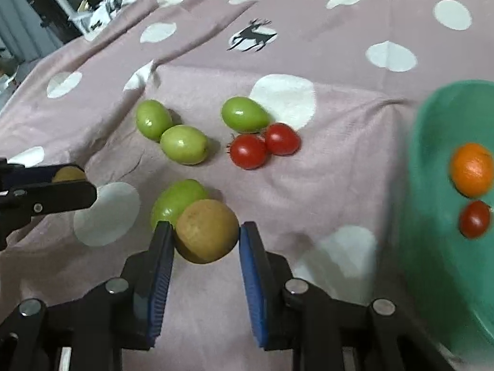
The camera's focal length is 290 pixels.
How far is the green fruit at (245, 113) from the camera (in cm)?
27.3
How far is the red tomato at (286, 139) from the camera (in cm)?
24.9
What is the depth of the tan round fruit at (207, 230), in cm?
11.8
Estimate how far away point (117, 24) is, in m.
0.54
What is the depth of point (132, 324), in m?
0.07
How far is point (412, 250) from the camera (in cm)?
11.5
